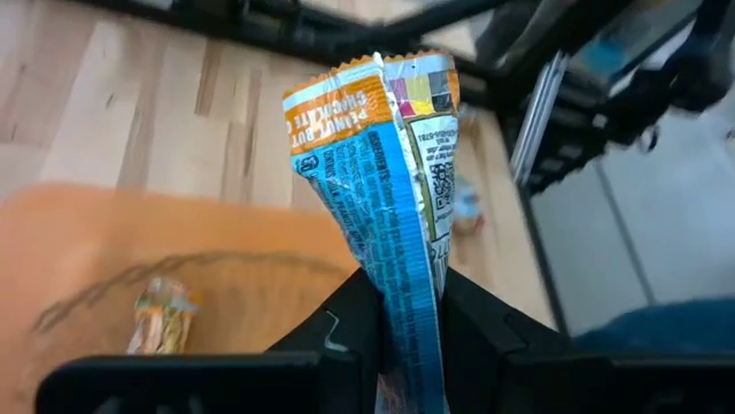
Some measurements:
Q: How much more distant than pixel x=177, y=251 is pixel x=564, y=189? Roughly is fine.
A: About 1701 mm further away.
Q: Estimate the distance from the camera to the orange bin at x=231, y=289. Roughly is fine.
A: Around 267 mm.
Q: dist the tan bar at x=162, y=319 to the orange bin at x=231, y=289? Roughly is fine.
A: roughly 52 mm
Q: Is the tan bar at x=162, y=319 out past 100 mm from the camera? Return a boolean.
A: True
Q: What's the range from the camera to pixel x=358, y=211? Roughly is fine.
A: Approximately 80 mm.
